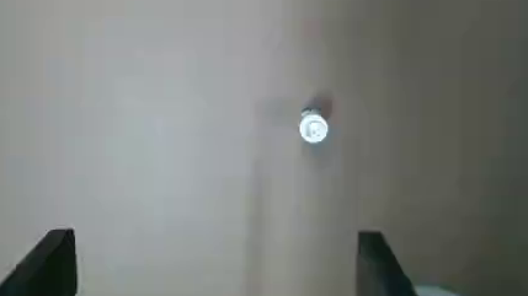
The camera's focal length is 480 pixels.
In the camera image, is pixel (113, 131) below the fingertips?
no
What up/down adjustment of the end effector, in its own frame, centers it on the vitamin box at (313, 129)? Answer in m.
0.055 m down
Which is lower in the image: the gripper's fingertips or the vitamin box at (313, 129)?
the gripper's fingertips
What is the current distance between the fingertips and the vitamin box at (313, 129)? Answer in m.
0.419 m
